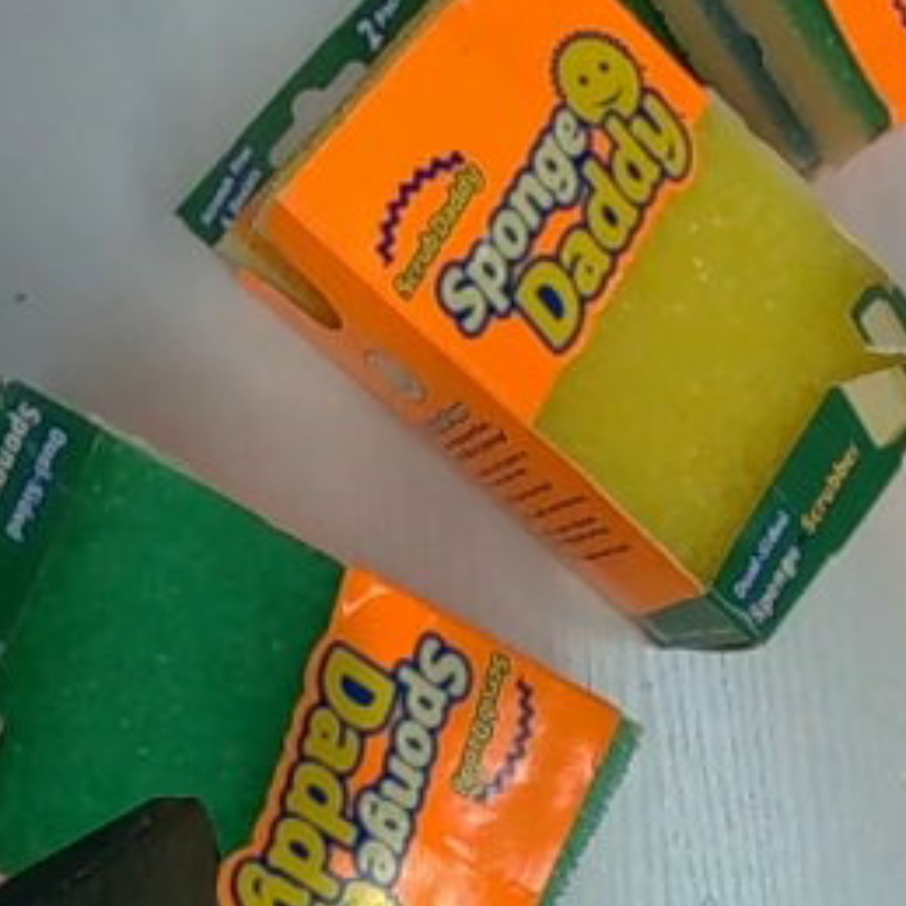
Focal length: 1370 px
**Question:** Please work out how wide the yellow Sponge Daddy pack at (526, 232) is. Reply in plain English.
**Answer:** The estimated width of the yellow Sponge Daddy pack at (526, 232) is 8 cm.

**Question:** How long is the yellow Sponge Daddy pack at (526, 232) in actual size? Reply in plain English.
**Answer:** Measured along its longest side, the yellow Sponge Daddy pack at (526, 232) is about 14 cm.

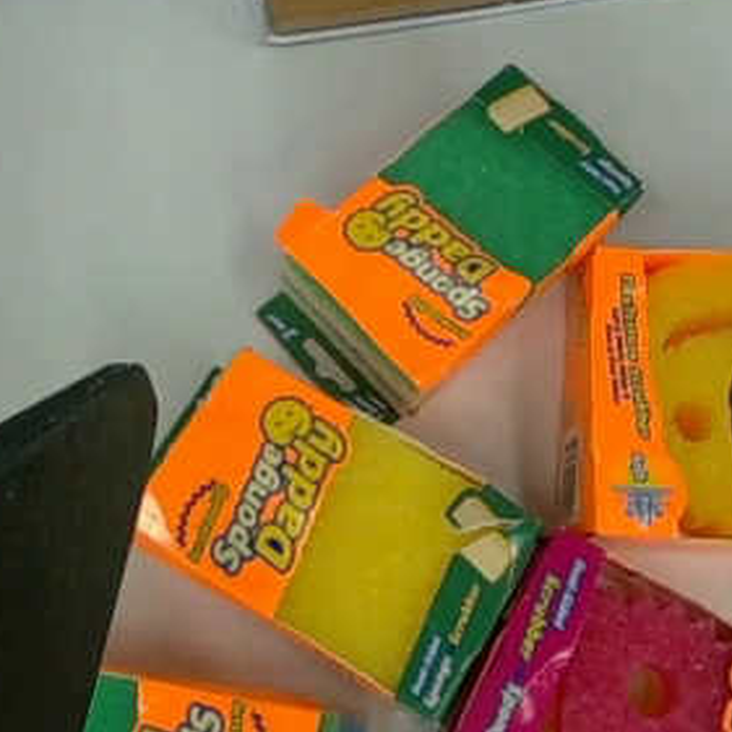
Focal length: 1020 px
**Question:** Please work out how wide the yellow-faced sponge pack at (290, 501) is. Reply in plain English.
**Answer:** The estimated width of the yellow-faced sponge pack at (290, 501) is 7 cm.

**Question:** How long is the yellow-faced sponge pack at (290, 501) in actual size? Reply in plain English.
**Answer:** Measured along its longest side, the yellow-faced sponge pack at (290, 501) is about 12 cm.

